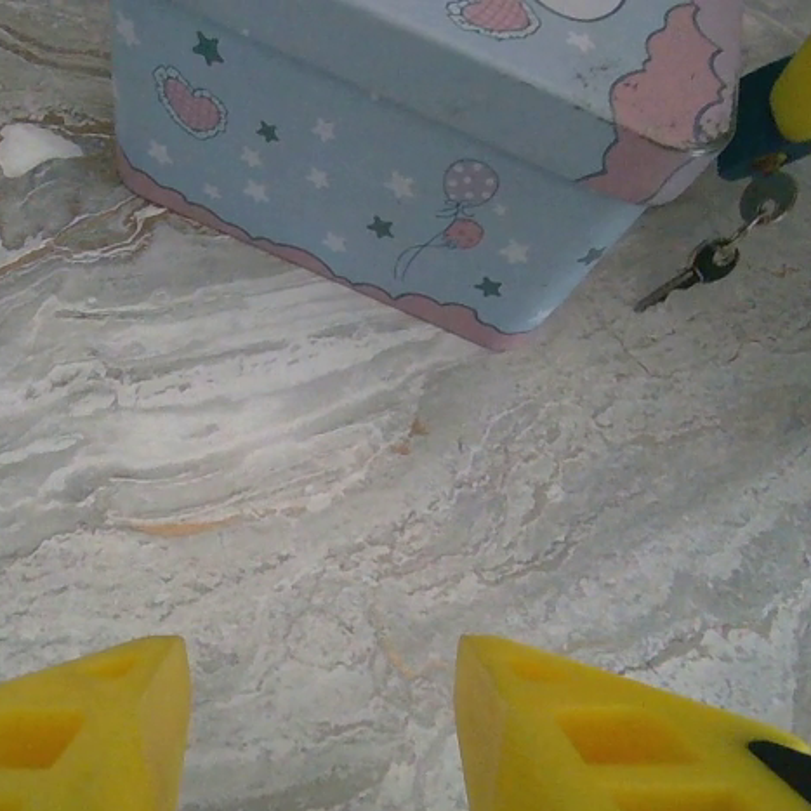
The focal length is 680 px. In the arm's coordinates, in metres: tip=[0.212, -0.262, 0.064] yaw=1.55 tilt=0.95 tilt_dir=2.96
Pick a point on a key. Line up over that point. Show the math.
Key: pixel (714, 259)
Spot straight below the gripper: (268, 707)
Offset right in the picture ~ 0.133 m
Offset up in the picture ~ 0.130 m
Picture right, in the arm's axes = (cos(yaw), sin(yaw)) = (cos(1.55), sin(1.55)) = (0.021, 1.000)
Picture up, in the arm's axes = (-sin(yaw), cos(yaw)) = (-1.000, 0.021)
Move = offset right * picture right + offset up * picture up = 0.133 * (0.021, 1.000) + 0.130 * (-1.000, 0.021) = (-0.127, 0.136) m
New position = tip + move = (0.212, -0.262) + (-0.127, 0.136) = (0.085, -0.126) m
Length of the move = sqrt((-0.127)**2 + 0.136**2) = 0.186 m
Already lined up (within 0.02 m)? 0.186 >= 0.02, so no
